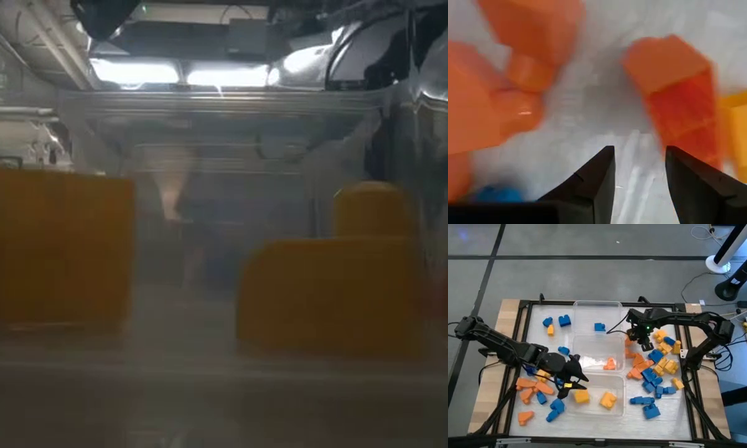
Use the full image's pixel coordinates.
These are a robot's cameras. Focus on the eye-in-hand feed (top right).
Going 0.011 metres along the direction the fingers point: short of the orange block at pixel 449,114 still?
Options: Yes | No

Yes

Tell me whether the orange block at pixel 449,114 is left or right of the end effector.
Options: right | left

left

